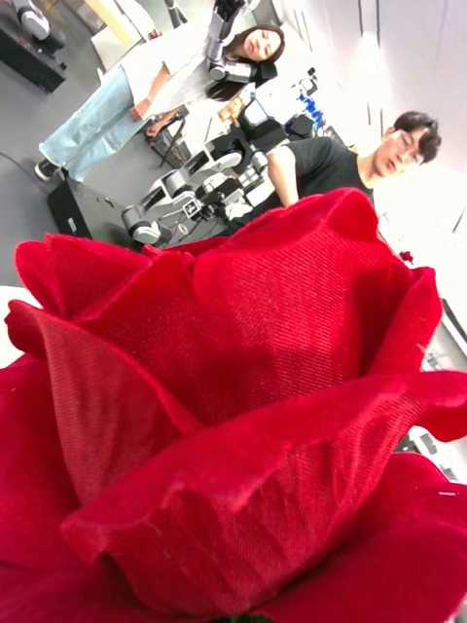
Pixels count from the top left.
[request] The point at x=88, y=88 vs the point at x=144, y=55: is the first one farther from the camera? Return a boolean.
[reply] true
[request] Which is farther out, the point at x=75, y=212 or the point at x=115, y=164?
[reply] point at x=115, y=164
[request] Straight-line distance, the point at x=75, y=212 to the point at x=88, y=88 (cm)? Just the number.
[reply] 258
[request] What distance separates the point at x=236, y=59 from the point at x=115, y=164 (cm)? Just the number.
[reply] 165
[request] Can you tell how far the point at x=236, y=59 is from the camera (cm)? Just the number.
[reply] 208
